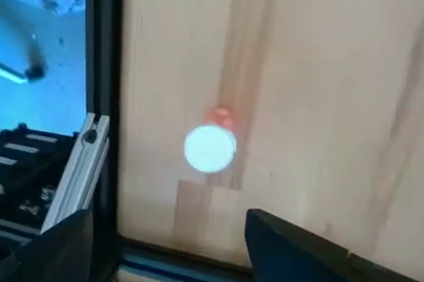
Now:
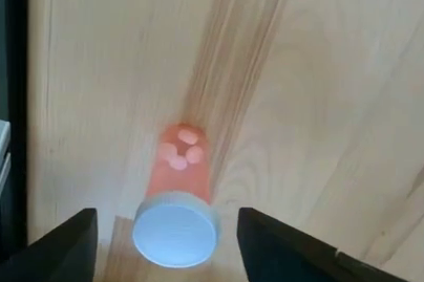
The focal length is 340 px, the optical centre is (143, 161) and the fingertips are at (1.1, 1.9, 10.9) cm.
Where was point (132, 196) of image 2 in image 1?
[189, 164]
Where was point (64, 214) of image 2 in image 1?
[143, 182]
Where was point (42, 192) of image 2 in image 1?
[128, 167]
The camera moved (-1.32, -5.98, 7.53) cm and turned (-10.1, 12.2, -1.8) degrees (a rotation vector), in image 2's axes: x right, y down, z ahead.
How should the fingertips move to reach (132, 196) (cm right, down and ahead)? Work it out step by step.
Match in image 1: (189, 164)
Lens distortion: small
With the camera's turn undone = (189, 164) rotated by (10.1, -12.2, 1.8) degrees = (117, 104)
Parallax in y = 104 - 196 = -92 px
Pixels from centre = 104 - 161 = -57 px
Depth = (focal length * move down - pixels from centre * move ahead) / parallax = (340 * (-5.98) - (-57) * 7.53) / (-92) = (-2033.2 - (-429.21)) / (-92) = -1603.99 / (-92) = 17.4 cm
Right of the camera = (x - centre x) * depth / focal length = (132 - 143) * 17.4 / 340 = -0.6 cm
Down from the camera = (y - centre y) * depth / focal length = (196 - 161) * 17.4 / 340 = 1.8 cm
Offset = (right, down, depth) - fingertips = (-0.6, 1.8, 17.4) - (1.1, 1.9, 10.9) = (-1.7, -0.1, 6.5) cm
Between the fingers? no
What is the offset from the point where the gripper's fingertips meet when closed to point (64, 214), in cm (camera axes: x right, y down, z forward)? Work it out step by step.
Match in image 1: (143, 182)
Lens distortion: small
With the camera's turn undone = (143, 182) rotated by (10.1, -12.2, 1.8) degrees = (69, 120)
Parallax in y = 120 - 214 = -94 px
Pixels from centre = 120 - 161 = -41 px
Depth = (focal length * move down - pixels from centre * move ahead) / parallax = (340 * (-5.98) - (-41) * 7.53) / (-94) = (-2033.2 - (-308.73)) / (-94) = -1724.47 / (-94) = 18.3 cm
Right of the camera = (x - centre x) * depth / focal length = (64 - 143) * 18.3 / 340 = -4.3 cm
Down from the camera = (y - centre y) * depth / focal length = (214 - 161) * 18.3 / 340 = 2.9 cm
Offset = (right, down, depth) - fingertips = (-4.3, 2.9, 18.3) - (1.1, 1.9, 10.9) = (-5.4, 1.0, 7.4) cm
Between the fingers? no
